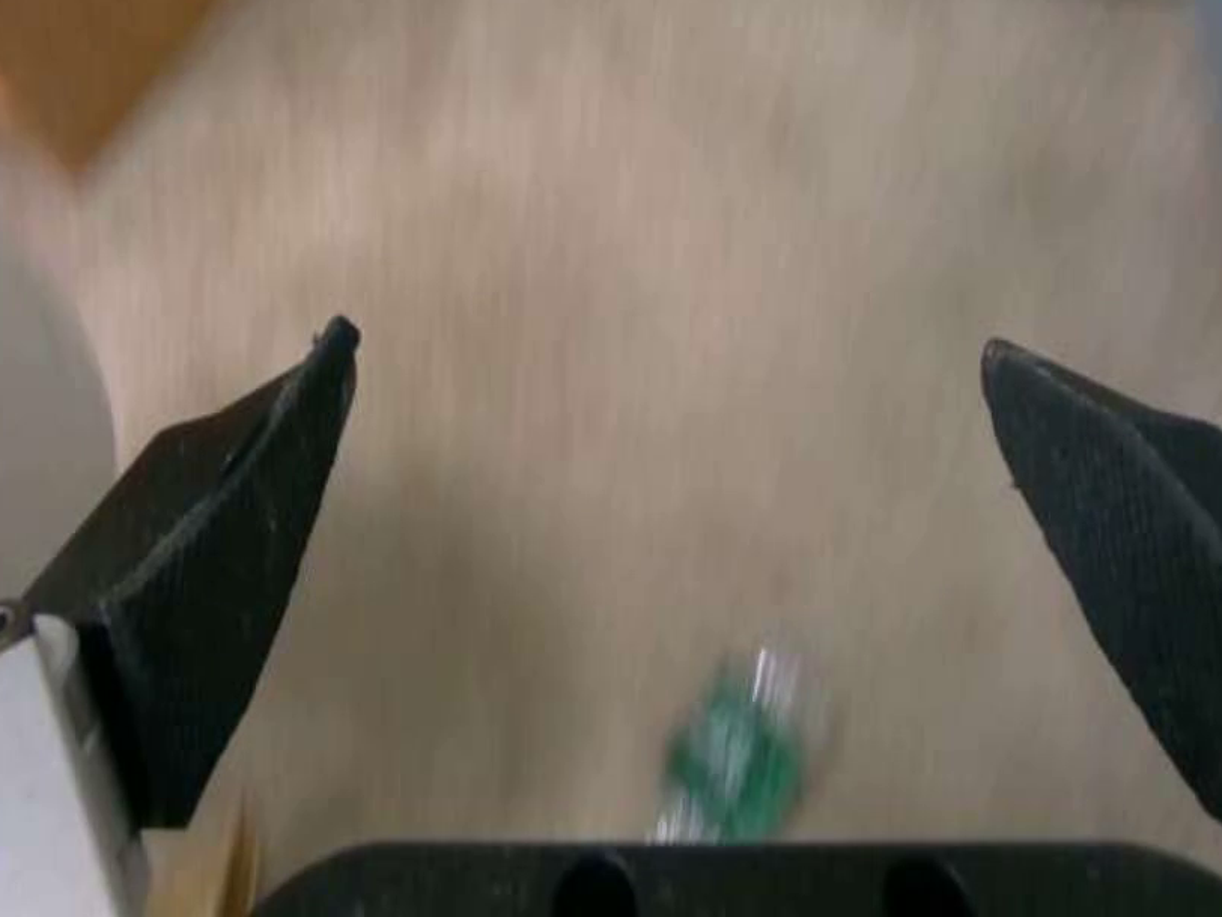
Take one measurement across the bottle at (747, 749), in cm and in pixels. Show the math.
Physical span ≈ 7.2 cm
Opposite edges: (671, 737), (808, 759)
Span in pixels = √((808 - 671)² + (759 - 737)²) = 139 px
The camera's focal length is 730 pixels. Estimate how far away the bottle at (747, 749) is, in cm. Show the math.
Depth = focal length × physical span / span in pixels = 730 × 7.2 / 139 = 37.8 cm
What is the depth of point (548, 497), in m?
0.462
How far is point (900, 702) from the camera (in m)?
0.393
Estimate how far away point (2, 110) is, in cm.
61.1
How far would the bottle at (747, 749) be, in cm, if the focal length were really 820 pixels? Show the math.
Depth = focal length × physical span / span in pixels = 820 × 7.2 / 139 = 42.5 cm
